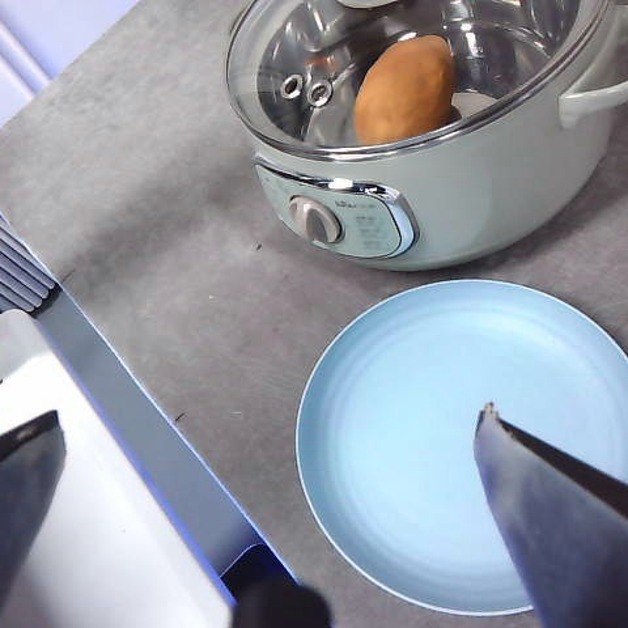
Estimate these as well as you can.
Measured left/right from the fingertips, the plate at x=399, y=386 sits 8.5 centimetres to the right.
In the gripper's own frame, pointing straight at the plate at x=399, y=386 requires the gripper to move down.
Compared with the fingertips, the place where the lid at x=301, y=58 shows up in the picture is higher.
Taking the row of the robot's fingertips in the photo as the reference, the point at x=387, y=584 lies below it.
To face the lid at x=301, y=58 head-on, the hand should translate 2.3 centimetres to the right and 9.0 centimetres up.
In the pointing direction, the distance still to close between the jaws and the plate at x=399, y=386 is 23.1 centimetres.
